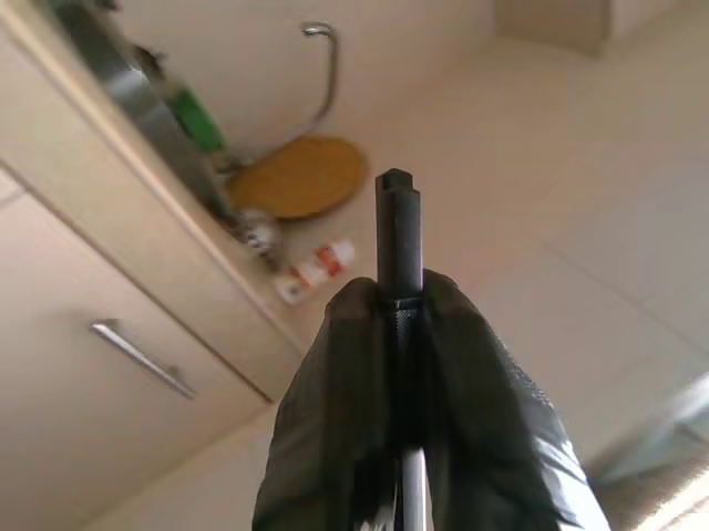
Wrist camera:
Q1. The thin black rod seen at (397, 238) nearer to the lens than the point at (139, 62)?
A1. yep

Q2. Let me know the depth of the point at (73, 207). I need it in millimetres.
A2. approximately 379 mm

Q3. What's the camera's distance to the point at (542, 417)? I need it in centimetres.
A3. approximately 6.4 cm

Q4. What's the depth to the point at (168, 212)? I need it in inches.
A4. approximately 16.3 in

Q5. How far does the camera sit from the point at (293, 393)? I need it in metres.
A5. approximately 0.070 m

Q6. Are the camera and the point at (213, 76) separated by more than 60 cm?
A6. yep

